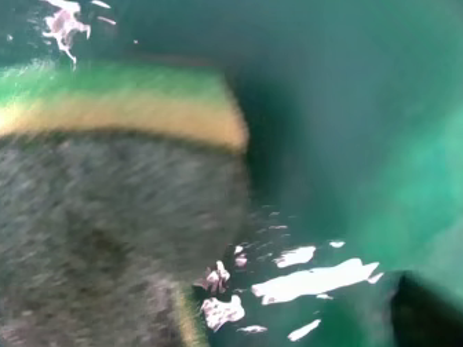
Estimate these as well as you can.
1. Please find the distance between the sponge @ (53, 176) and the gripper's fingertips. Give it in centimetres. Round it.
5 cm
